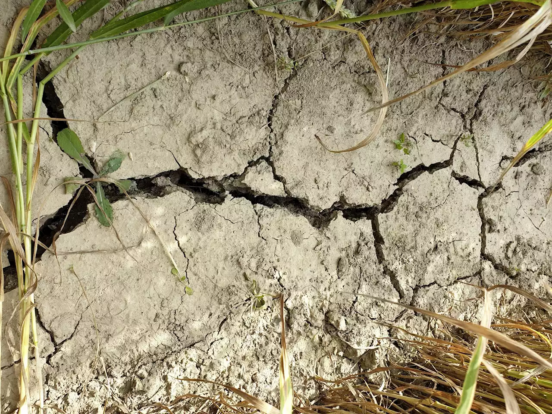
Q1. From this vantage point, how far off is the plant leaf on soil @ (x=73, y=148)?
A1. 0.466 m

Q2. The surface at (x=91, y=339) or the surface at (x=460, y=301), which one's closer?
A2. the surface at (x=91, y=339)

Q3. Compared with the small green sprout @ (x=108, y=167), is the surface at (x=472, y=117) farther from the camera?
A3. yes

